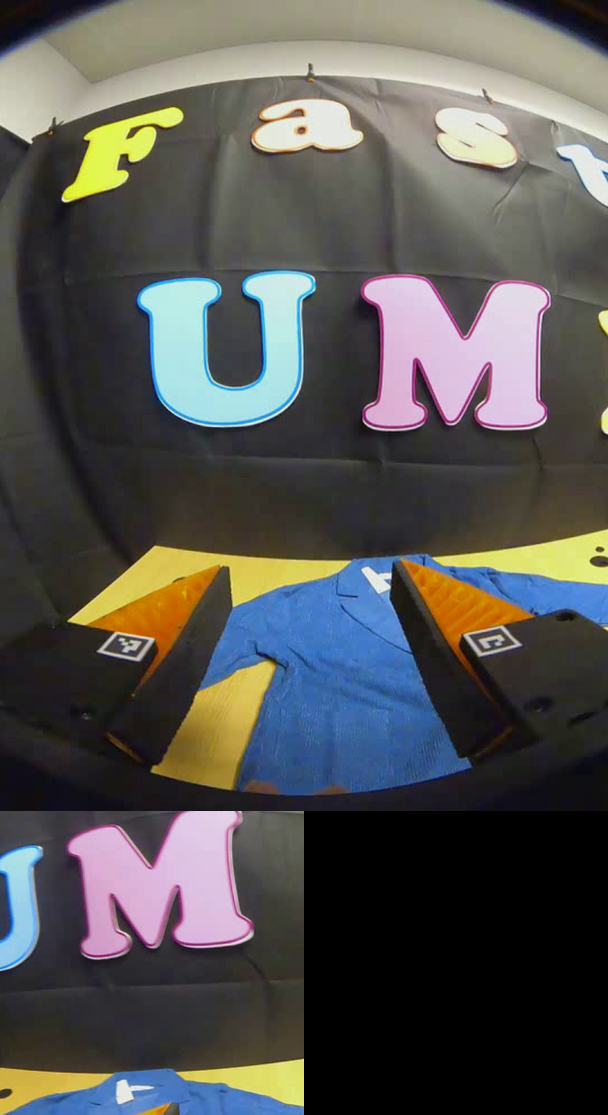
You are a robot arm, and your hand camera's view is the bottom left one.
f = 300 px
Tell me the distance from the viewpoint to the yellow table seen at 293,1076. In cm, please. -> About 53.3 cm.
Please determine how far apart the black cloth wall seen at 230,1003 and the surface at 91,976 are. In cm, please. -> About 30.9 cm.
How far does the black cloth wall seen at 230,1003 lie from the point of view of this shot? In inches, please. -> About 23.5 in.
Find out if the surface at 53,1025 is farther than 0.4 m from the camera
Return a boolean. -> True
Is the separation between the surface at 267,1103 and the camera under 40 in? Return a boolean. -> True
